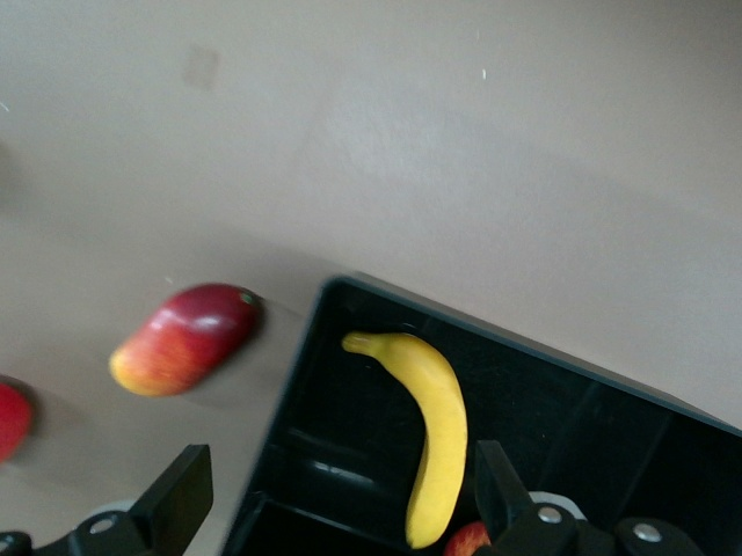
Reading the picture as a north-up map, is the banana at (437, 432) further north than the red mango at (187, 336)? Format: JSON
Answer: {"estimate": "no"}
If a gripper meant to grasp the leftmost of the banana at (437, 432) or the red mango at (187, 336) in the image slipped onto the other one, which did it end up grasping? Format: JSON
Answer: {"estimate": "the banana"}
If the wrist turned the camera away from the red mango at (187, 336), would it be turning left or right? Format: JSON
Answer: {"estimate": "right"}
